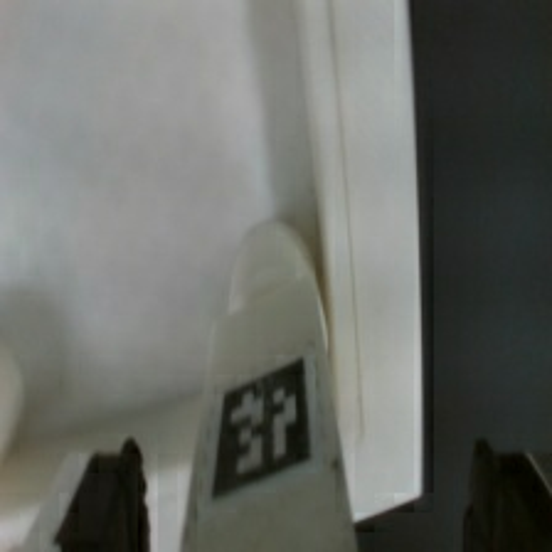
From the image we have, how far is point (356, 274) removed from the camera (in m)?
0.123

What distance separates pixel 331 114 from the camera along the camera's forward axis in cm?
11.2

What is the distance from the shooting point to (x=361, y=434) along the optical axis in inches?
5.36

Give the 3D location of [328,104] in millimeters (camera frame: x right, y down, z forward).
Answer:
(14, -27, 111)

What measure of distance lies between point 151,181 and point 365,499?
0.100 m

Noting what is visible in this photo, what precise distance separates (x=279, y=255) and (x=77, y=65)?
75mm

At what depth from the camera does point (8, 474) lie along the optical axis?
14.9cm

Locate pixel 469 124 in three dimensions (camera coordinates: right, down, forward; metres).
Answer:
(0.070, -0.031, 0.144)

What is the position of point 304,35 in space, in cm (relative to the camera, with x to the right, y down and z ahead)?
(0.7, -3.6, 10.7)

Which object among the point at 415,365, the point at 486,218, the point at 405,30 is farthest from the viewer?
the point at 486,218

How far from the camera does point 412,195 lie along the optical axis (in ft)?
0.389

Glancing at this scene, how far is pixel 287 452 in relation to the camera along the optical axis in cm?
7.6

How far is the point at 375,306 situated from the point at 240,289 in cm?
4.4

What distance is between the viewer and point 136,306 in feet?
0.481

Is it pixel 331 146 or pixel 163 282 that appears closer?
pixel 331 146

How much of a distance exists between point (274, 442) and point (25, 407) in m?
0.122

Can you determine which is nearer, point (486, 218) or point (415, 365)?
point (415, 365)

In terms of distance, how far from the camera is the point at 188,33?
0.129m

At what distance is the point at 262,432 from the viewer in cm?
8.2

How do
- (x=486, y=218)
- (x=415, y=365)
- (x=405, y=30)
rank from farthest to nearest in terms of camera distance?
(x=486, y=218), (x=415, y=365), (x=405, y=30)

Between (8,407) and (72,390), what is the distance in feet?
0.070

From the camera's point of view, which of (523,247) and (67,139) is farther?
(523,247)
